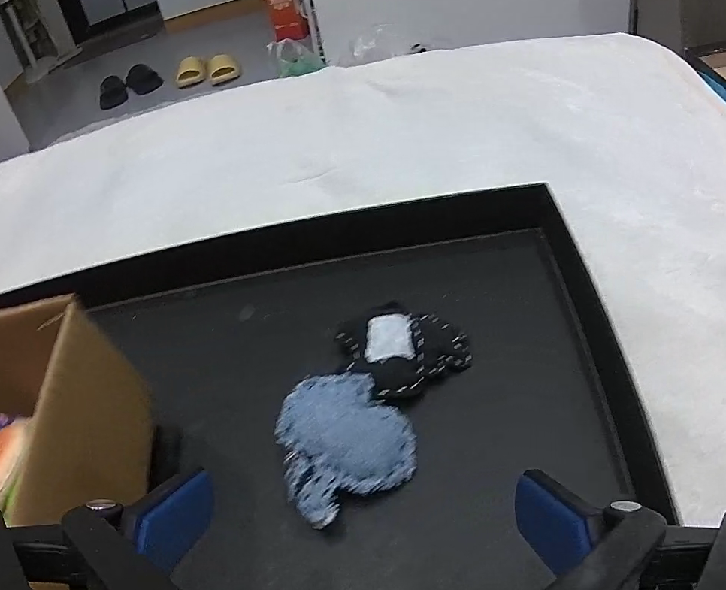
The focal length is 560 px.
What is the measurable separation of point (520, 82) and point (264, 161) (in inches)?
9.93

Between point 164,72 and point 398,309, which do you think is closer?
point 398,309

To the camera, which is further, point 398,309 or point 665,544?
point 398,309

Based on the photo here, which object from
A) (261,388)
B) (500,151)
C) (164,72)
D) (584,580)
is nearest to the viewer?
(584,580)

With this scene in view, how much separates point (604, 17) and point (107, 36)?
100.32 inches

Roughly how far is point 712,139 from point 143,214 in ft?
1.575

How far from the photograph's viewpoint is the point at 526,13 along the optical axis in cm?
138.1

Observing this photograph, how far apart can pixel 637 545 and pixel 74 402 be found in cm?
20.0

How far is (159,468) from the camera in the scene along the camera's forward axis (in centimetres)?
26.5

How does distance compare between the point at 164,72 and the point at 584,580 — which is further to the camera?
the point at 164,72

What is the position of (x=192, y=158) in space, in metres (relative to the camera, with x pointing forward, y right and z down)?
(0.505, -0.161, -0.131)

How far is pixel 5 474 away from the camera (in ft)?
0.530

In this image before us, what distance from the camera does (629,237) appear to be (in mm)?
327

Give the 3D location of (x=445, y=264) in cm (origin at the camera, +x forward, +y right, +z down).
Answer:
(32.6, 4.8, -1.8)

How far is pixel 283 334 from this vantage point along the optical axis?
311mm

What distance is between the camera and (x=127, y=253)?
1.368 ft

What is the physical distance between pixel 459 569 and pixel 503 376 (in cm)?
9.9

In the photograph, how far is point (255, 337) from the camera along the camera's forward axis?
0.313m

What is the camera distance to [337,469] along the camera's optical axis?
0.232 m

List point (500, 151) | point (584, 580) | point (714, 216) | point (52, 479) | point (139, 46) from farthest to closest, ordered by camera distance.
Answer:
point (139, 46)
point (500, 151)
point (714, 216)
point (52, 479)
point (584, 580)

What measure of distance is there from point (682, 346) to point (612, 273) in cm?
6.6

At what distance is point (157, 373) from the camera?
309mm

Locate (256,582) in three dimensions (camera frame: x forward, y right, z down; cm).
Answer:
(21.7, -4.6, 12.3)
